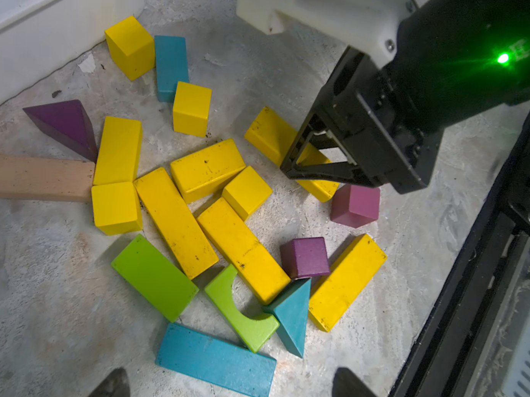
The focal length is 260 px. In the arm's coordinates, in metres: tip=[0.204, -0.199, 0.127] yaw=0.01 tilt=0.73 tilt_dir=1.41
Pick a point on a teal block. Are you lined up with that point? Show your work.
Teal block: pixel (198, 356)
Spot straight below the gripper: (210, 337)
Gap right in the picture ≈ -0.009 m
Gap up in the picture ≈ -0.013 m
Picture right, in the arm's axes = (cos(yaw), sin(yaw)) = (cos(0.01), sin(0.01)) = (1.000, 0.010)
Picture up, in the arm's axes = (-sin(yaw), cos(yaw)) = (-0.010, 1.000)
Move = gap right · picture right + gap up · picture up = -0.009 · (1.000, 0.010) + (-0.013) · (-0.010, 1.000) = (-0.009, -0.013) m
Goal = tip + move = (0.204, -0.199) + (-0.009, -0.013) = (0.195, -0.212) m
Distance to move = √((-0.009)² + (-0.013)²) = 0.016 m
Lined up (within 0.02 m)? 0.016 < 0.02, so yes
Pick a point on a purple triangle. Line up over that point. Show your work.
Purple triangle: pixel (63, 120)
Spot straight below the gripper: (210, 337)
Gap right in the picture ≈ -0.117 m
Gap up in the picture ≈ 0.153 m
Picture right, in the arm's axes = (cos(yaw), sin(yaw)) = (cos(0.01), sin(0.01)) = (1.000, 0.010)
Picture up, in the arm's axes = (-sin(yaw), cos(yaw)) = (-0.010, 1.000)
Move = gap right · picture right + gap up · picture up = -0.117 · (1.000, 0.010) + 0.153 · (-0.010, 1.000) = (-0.119, 0.152) m
Goal = tip + move = (0.204, -0.199) + (-0.119, 0.152) = (0.085, -0.047) m
Distance to move = √((-0.119)² + 0.152²) = 0.193 m
Already lined up (within 0.02 m)? 0.193 ≥ 0.02, so no
